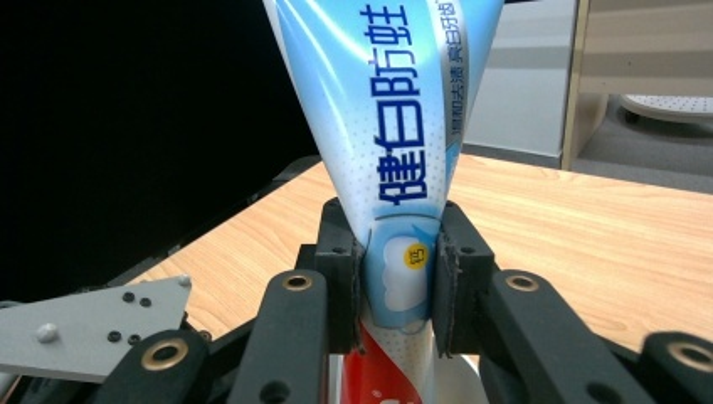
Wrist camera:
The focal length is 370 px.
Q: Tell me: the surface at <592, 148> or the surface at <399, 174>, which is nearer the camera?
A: The surface at <399, 174>.
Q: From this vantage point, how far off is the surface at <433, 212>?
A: 0.084 meters.
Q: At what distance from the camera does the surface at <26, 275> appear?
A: 1.076 meters.
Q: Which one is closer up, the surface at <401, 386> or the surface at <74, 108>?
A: The surface at <401, 386>.
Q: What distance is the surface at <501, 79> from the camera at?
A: 1.374 meters.
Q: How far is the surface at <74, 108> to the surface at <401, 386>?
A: 1.291 meters.
